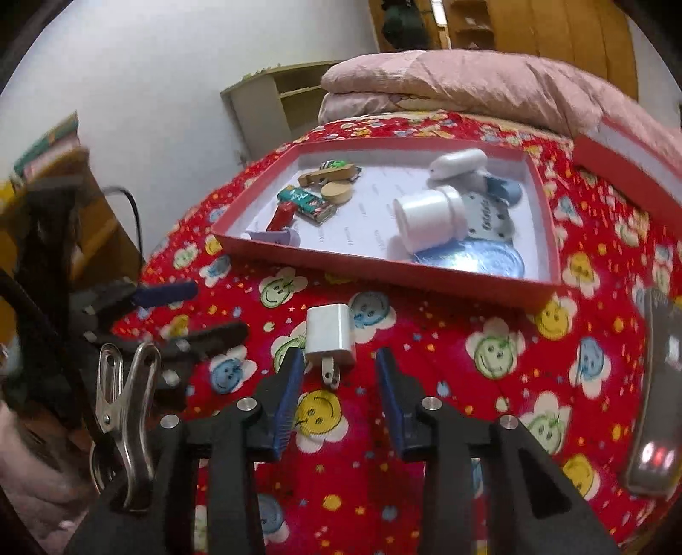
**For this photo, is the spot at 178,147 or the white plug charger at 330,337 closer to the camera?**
white plug charger at 330,337

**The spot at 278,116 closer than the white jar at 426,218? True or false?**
false

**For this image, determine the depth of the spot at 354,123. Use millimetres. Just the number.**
513

